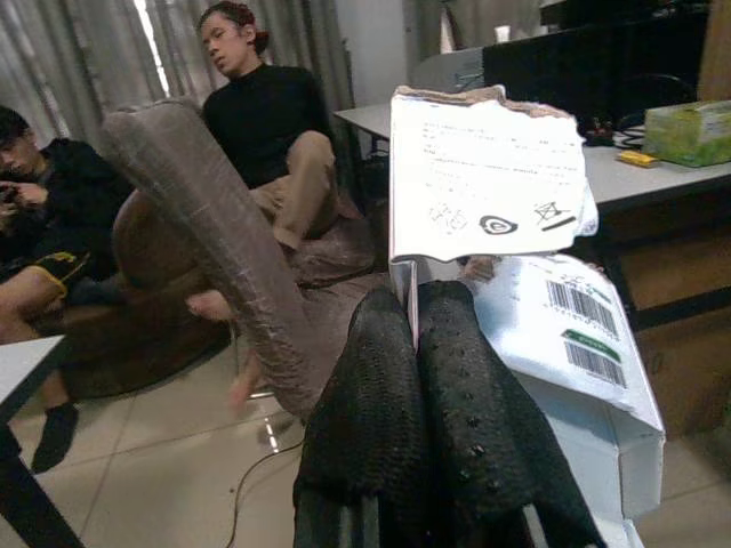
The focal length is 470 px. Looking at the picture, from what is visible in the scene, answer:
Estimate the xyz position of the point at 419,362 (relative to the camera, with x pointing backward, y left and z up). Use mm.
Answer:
(-77, -8, -15)

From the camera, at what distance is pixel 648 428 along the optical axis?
0.422ft

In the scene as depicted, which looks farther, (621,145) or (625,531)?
(621,145)

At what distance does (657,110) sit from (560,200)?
746mm

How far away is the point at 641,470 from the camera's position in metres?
0.131

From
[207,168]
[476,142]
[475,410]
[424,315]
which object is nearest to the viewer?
[475,410]

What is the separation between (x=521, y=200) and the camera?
111mm

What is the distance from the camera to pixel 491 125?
0.442ft

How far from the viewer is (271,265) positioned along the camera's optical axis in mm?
931

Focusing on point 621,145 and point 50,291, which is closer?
point 621,145

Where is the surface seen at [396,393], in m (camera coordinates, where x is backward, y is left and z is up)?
(-0.064, -0.004, -0.016)

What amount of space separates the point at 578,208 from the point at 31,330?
5.267 ft

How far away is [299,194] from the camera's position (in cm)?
128.7

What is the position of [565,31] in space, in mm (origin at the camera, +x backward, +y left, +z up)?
(-824, -353, 435)

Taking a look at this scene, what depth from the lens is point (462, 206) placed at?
106 mm

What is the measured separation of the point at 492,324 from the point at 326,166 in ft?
4.008

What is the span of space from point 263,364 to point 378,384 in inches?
29.29

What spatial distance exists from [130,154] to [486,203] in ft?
2.106

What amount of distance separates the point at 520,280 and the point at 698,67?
3.245 ft

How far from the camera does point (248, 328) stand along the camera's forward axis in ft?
2.453

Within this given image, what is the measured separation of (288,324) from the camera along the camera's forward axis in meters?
0.826

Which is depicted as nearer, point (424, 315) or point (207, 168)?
point (424, 315)

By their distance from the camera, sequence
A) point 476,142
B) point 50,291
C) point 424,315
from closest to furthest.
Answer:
point 424,315, point 476,142, point 50,291
